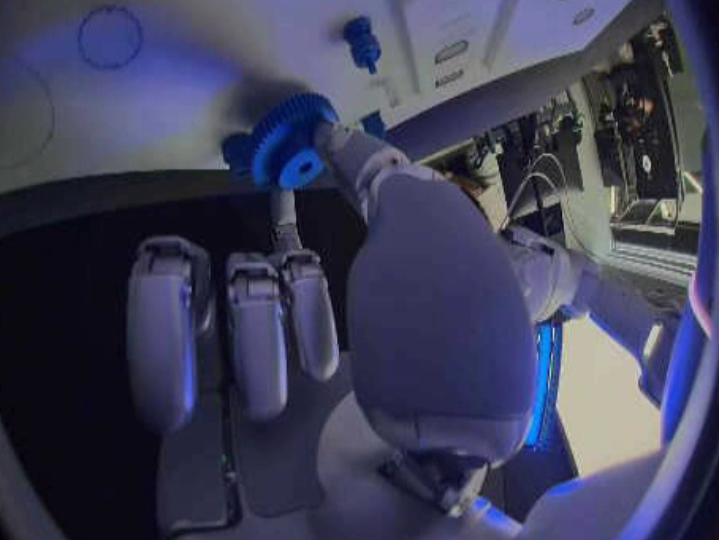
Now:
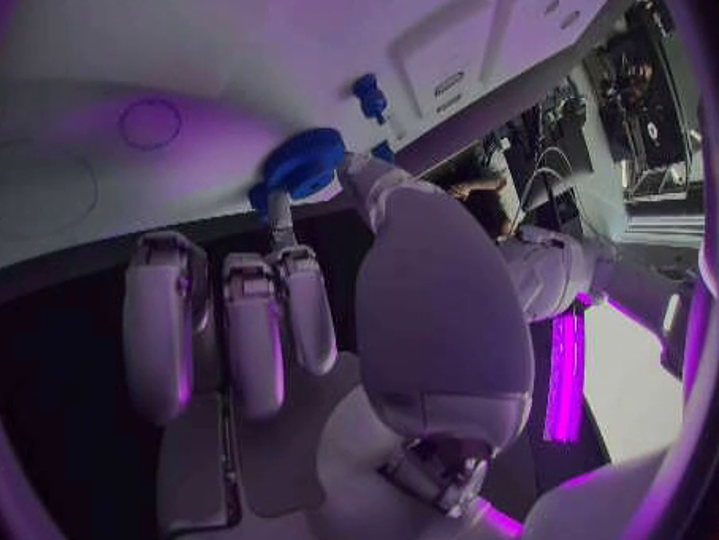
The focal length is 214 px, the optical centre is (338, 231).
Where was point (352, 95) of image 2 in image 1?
[341, 39]
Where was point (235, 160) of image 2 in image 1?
[205, 99]
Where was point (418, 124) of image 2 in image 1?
[414, 98]
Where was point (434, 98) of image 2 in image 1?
[434, 68]
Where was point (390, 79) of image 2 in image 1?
[387, 28]
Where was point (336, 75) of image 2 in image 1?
[324, 8]
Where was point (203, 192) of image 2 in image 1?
[171, 135]
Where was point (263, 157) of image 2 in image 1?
[235, 100]
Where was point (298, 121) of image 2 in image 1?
[279, 60]
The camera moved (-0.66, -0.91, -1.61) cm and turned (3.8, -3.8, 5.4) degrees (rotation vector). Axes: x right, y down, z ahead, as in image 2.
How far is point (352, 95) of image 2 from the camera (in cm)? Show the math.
Same point in image 1: (341, 39)
Lens distortion: too large to triangulate
Depth ~ 11.3 cm
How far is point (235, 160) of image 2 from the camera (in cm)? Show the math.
Same point in image 1: (205, 99)
Lens distortion: too large to triangulate
Depth ~ 11.4 cm
